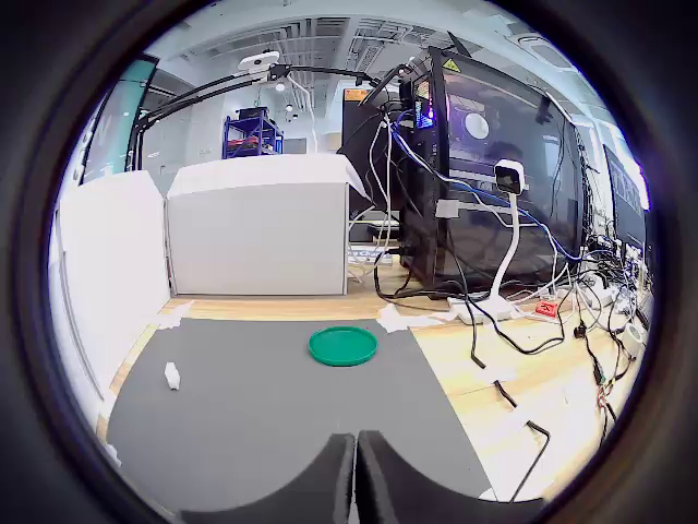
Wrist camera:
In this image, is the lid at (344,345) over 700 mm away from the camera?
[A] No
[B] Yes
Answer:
A
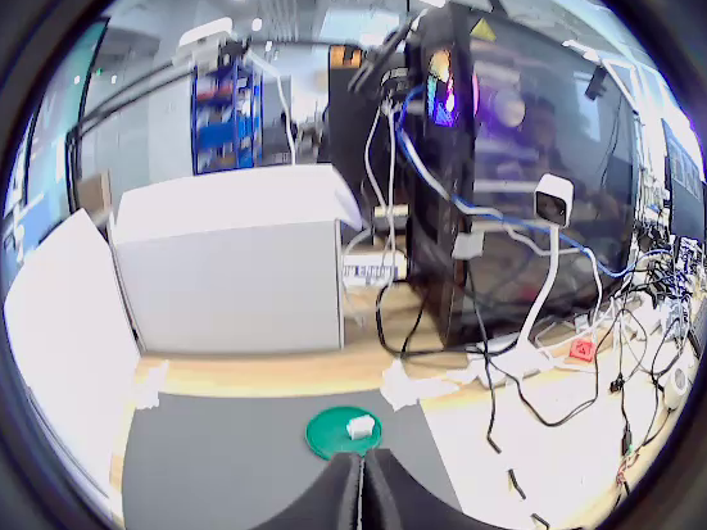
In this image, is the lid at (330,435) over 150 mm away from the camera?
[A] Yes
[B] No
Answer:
A
